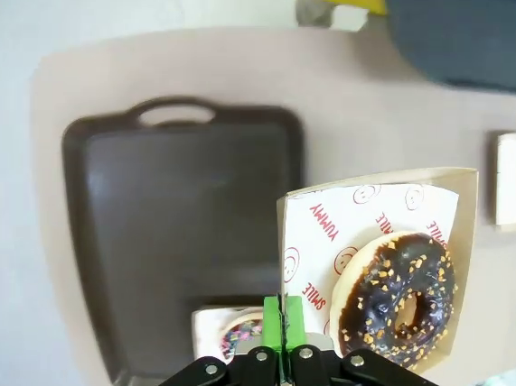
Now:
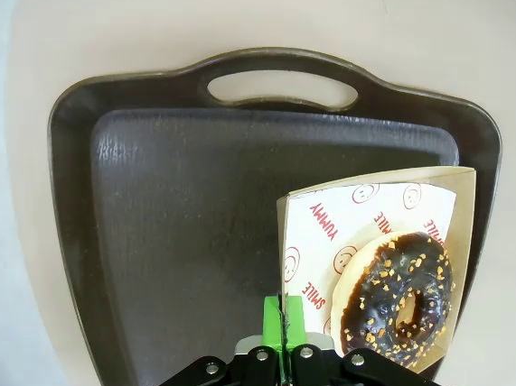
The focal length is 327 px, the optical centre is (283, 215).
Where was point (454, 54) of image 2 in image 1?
[278, 78]
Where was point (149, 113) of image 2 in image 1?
[114, 133]
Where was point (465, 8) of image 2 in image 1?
[286, 47]
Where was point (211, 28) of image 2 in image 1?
[142, 86]
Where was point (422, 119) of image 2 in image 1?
[258, 119]
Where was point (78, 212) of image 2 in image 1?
[76, 190]
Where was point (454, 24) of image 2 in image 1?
[278, 60]
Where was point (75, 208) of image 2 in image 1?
[74, 188]
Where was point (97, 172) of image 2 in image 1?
[86, 168]
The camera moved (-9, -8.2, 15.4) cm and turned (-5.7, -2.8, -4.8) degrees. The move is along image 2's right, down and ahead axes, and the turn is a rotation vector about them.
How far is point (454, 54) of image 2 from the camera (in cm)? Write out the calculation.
Same point in image 1: (278, 78)
Lens distortion: too large to triangulate
Depth by eye ≈ 18.1 cm
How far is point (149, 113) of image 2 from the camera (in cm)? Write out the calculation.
Same point in image 1: (114, 133)
Lens distortion: too large to triangulate
Depth by eye ≈ 18.5 cm
